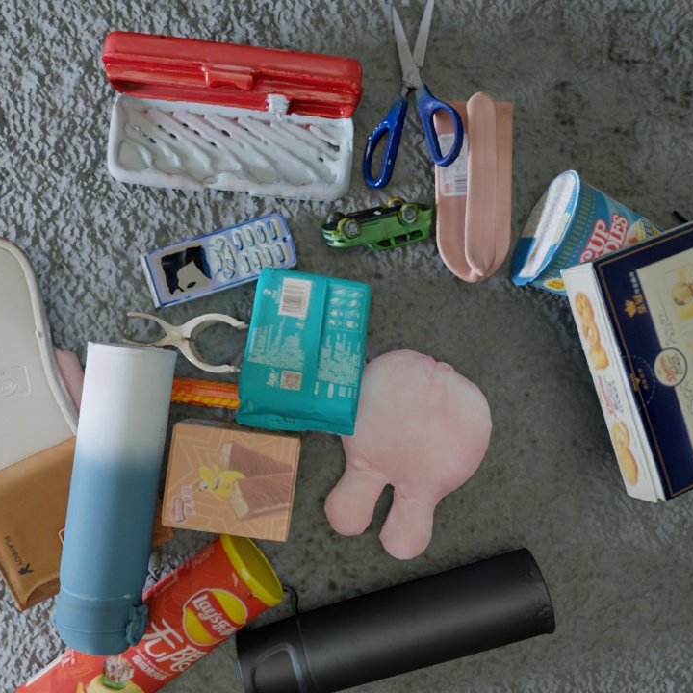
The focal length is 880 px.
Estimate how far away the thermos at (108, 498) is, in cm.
63.4
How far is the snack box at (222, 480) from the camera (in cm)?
68.6
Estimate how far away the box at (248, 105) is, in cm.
69.5
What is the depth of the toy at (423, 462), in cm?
70.7
